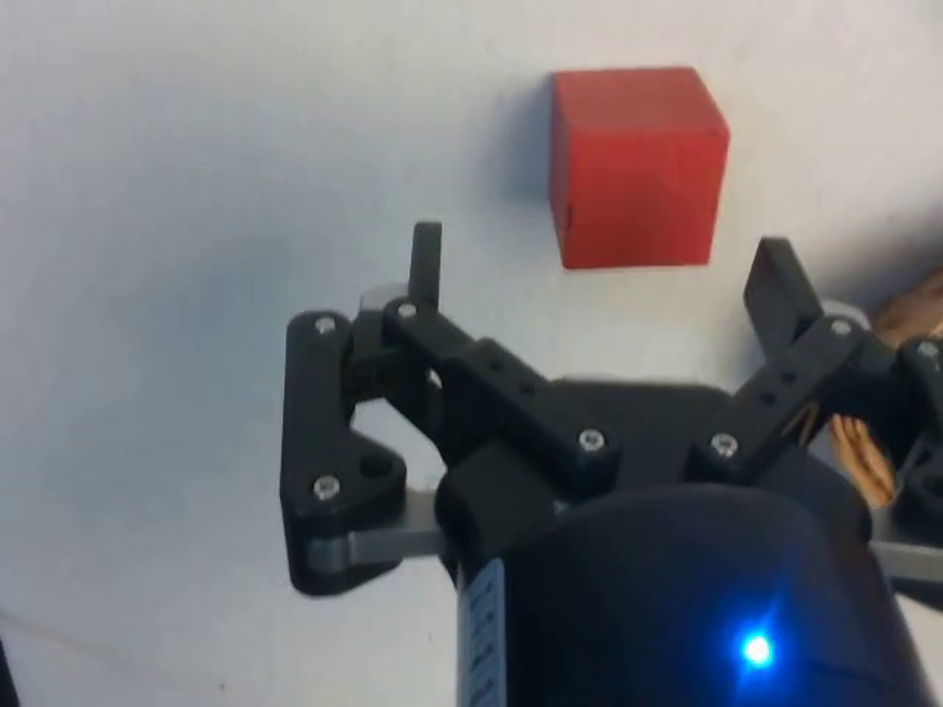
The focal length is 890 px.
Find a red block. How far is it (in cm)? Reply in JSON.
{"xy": [640, 133], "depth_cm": 27.3}
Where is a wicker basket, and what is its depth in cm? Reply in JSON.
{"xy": [911, 315], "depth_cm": 34.4}
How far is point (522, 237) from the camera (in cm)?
35.1
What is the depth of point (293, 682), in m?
0.535
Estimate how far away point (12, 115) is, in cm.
31.6
